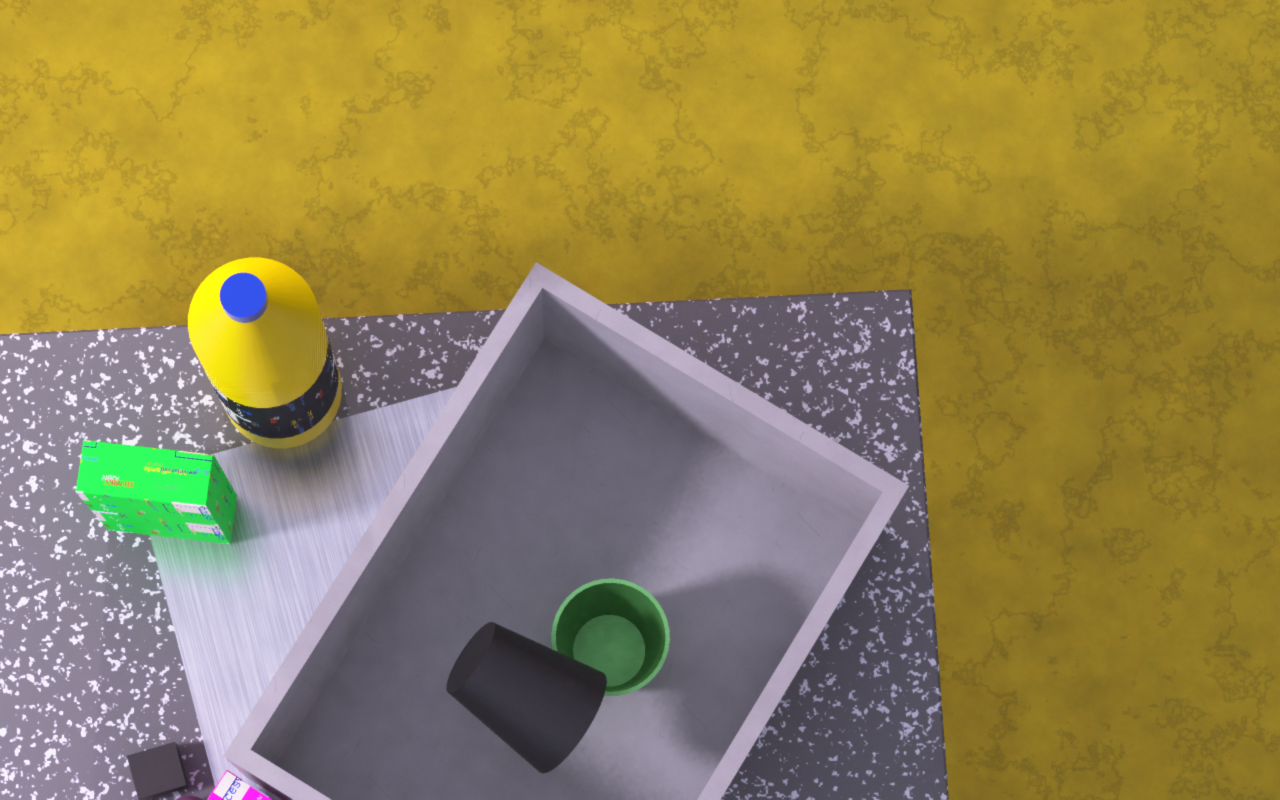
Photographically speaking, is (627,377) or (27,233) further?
(27,233)

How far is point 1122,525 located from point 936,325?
0.267 m

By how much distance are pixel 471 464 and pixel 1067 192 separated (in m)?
1.058

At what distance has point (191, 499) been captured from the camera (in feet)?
7.520

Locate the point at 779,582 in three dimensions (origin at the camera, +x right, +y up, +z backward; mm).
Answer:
(102, -133, -2457)

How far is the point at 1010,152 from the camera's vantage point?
3.344m

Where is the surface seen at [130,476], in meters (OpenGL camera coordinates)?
(-0.348, -0.052, -2.294)

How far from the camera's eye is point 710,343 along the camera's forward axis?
98.17 inches

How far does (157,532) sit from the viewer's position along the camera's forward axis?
2.438m

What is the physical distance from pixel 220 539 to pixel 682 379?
366 millimetres

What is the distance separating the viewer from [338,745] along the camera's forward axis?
7.960 ft

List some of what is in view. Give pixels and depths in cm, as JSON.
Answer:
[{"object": "block", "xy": [158, 771], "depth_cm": 240.1}, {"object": "bottle", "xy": [266, 351], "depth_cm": 221.9}]

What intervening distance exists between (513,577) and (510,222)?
3.012 feet

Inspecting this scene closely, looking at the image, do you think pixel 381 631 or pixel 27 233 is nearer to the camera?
pixel 381 631

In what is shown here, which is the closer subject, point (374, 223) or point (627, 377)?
point (627, 377)

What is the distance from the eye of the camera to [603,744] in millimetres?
2431

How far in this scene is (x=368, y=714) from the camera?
243.1 centimetres

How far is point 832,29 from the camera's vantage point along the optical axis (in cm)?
336.4
